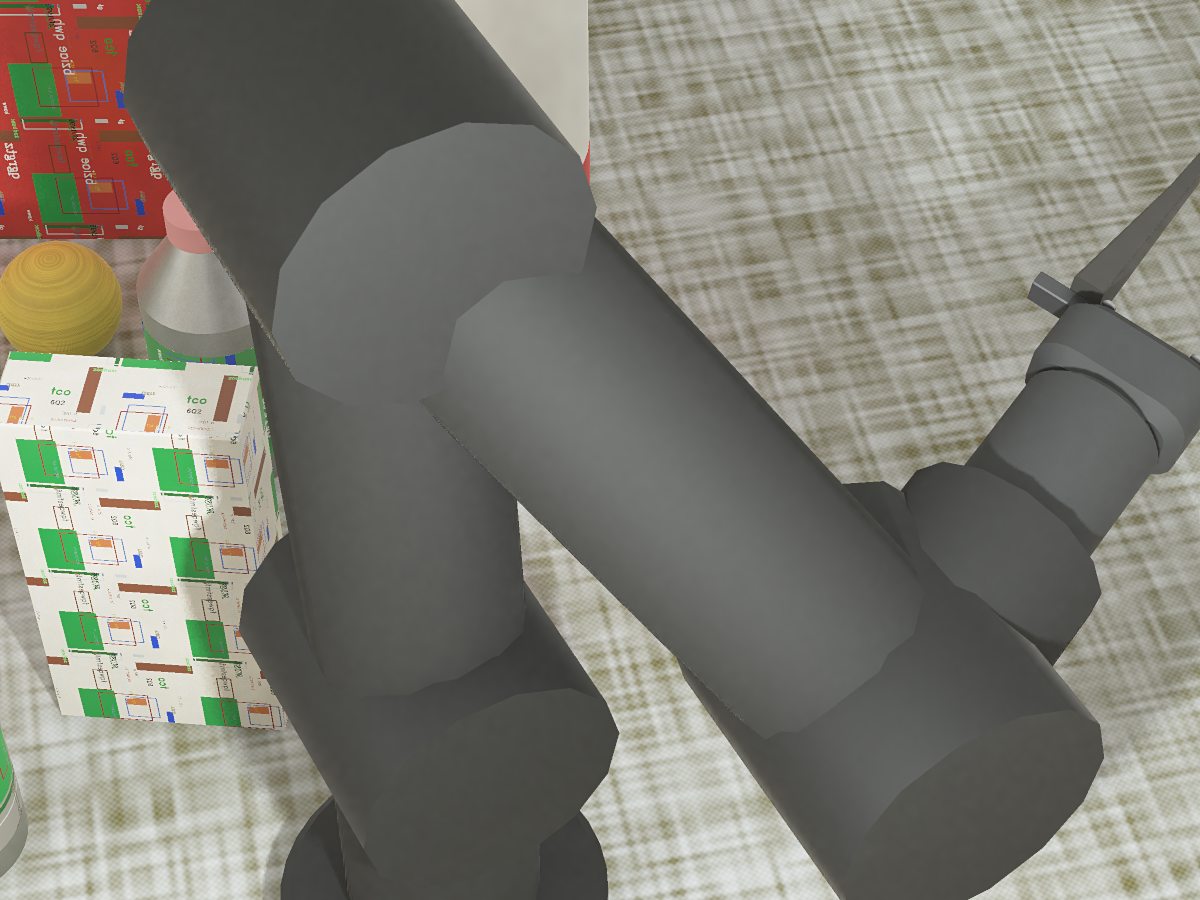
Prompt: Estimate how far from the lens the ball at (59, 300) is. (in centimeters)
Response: 119.2 centimetres from the camera.

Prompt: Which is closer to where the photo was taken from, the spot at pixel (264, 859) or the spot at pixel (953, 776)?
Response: The spot at pixel (953, 776) is nearer.

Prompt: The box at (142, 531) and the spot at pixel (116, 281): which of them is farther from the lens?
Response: Looks like the spot at pixel (116, 281).

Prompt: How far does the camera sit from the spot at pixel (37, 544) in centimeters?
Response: I'd estimate 101.7 centimetres.

